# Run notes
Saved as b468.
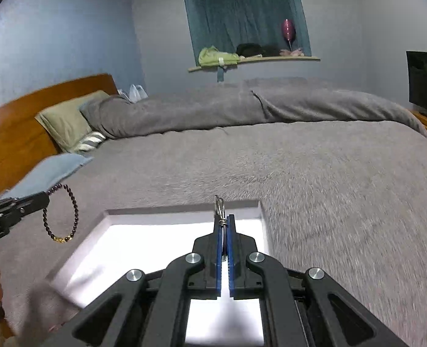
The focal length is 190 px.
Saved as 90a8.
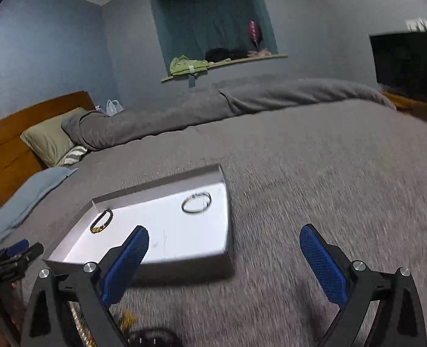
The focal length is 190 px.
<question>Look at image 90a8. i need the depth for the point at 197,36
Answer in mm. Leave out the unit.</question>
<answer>2355</answer>
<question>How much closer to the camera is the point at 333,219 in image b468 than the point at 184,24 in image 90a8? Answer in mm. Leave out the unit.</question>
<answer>2023</answer>
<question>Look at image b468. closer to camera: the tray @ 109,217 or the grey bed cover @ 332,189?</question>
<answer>grey bed cover</answer>
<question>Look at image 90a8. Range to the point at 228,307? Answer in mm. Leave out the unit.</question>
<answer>125</answer>
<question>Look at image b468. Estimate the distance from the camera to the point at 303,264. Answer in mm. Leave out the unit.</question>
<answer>174</answer>
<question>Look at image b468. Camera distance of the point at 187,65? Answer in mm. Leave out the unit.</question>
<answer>2096</answer>
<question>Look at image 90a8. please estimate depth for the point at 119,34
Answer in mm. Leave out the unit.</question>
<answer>1837</answer>
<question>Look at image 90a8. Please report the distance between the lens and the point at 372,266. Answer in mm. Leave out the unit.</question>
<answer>108</answer>
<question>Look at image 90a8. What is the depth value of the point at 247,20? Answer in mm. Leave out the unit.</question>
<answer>2158</answer>
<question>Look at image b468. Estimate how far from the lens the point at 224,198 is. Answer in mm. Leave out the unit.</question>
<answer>336</answer>
